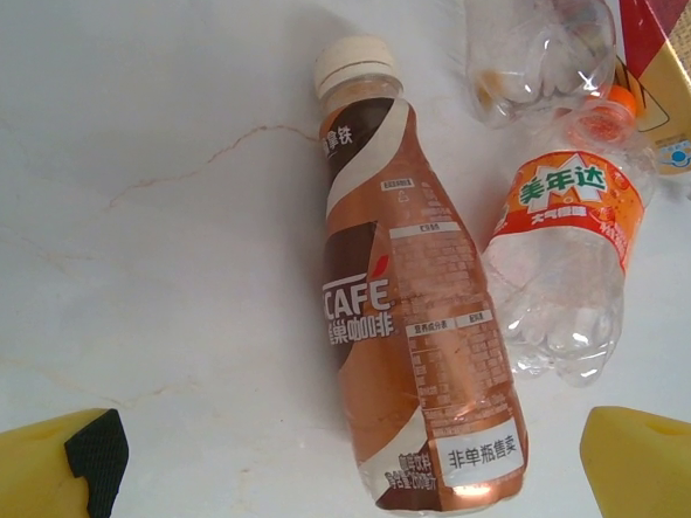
If a flashlight at the brown coffee plastic bottle @ column 408, row 319 were aimed straight at the crushed orange-label bottle @ column 565, row 249, which way across the photo would its beam point, right or left?
Right
If a tool must reach the brown coffee plastic bottle @ column 408, row 319 from the side not facing the crushed orange-label bottle @ column 565, row 249, is that right or left, from the camera's view?
Left
